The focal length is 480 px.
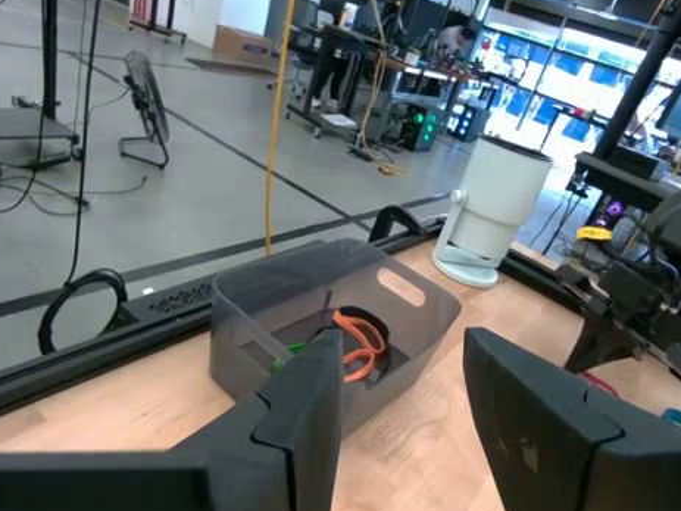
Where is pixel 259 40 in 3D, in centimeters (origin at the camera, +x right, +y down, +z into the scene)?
(-105.8, -281.9, 629.3)

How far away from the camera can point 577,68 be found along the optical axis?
15.156 ft

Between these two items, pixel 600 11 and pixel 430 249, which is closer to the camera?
pixel 430 249

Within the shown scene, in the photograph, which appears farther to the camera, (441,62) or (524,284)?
(441,62)

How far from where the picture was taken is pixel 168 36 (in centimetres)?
648.5

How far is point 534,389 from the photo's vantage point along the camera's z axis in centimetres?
7.2

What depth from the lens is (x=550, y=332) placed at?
61.2cm

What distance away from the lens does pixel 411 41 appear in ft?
15.419

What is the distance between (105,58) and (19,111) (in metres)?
2.393

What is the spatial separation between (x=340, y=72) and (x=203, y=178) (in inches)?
105.88

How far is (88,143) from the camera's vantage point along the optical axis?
2872mm

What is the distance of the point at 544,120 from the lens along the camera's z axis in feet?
16.129

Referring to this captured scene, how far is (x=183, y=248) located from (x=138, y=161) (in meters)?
0.985

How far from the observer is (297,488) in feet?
0.202

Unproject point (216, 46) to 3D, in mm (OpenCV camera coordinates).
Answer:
(-1624, -2752, 6330)

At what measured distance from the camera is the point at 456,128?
18.100ft

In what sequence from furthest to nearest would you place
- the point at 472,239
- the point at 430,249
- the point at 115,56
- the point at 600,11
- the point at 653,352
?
1. the point at 115,56
2. the point at 600,11
3. the point at 430,249
4. the point at 472,239
5. the point at 653,352

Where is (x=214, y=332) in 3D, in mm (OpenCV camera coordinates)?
(-93, 56, 353)

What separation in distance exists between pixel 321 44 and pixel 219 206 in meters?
2.724

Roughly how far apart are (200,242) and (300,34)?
400.3cm

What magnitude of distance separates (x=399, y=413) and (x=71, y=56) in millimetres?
4791

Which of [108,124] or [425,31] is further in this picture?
[425,31]

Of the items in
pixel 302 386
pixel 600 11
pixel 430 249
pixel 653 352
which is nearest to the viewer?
pixel 302 386
